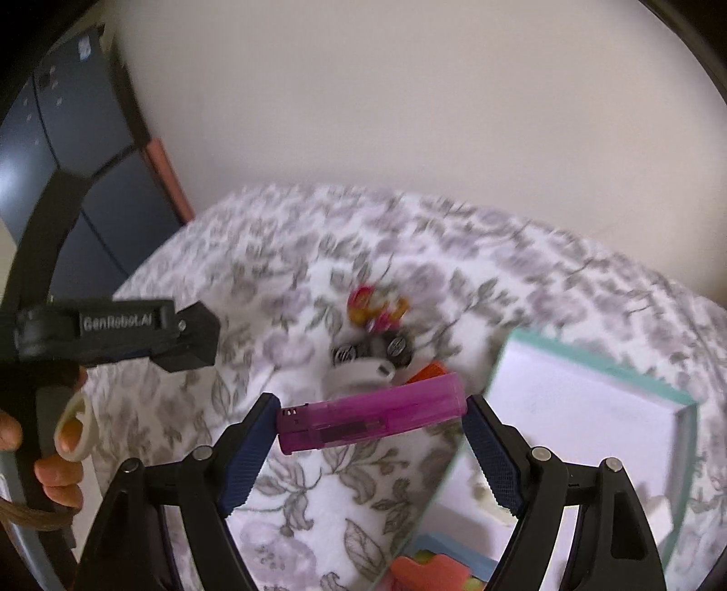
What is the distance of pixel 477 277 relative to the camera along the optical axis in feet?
0.983

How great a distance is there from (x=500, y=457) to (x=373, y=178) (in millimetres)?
533

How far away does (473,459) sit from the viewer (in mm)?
183

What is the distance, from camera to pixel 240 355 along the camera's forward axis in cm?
29.8

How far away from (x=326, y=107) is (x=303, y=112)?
7.1 cm

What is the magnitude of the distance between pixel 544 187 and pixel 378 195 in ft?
0.947

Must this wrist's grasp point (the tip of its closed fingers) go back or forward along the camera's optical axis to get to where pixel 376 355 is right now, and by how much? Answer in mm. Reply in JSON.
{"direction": "forward", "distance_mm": 94}

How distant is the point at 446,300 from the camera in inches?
11.38

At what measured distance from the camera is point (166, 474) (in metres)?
0.060

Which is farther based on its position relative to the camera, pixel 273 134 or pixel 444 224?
pixel 273 134

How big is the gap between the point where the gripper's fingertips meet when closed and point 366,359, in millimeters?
84

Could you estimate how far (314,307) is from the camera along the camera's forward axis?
323mm

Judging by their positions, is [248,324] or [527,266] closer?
[527,266]

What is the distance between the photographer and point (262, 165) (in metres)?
0.664

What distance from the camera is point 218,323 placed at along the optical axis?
0.590 ft

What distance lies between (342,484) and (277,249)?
1.183ft

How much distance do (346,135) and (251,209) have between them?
0.282 metres

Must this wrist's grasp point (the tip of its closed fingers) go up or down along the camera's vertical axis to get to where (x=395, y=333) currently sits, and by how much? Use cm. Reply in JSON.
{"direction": "up", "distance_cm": 2.5}

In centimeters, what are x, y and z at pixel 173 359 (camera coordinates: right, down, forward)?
(-13.5, 2.7, 15.9)

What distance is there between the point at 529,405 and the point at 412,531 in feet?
0.445

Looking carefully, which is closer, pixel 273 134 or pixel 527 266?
pixel 527 266

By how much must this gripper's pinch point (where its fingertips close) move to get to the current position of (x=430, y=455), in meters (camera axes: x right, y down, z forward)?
(0.047, 0.068, 0.066)

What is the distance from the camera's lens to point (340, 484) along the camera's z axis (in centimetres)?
19.2

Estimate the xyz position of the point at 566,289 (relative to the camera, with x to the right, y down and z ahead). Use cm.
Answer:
(22.6, -3.5, 26.0)

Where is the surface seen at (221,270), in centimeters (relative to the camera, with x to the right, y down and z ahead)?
(-25.4, -8.5, 43.0)

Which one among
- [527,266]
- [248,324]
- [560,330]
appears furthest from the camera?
[248,324]

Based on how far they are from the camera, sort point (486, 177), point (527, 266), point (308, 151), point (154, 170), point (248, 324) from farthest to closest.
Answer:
1. point (154, 170)
2. point (308, 151)
3. point (486, 177)
4. point (248, 324)
5. point (527, 266)
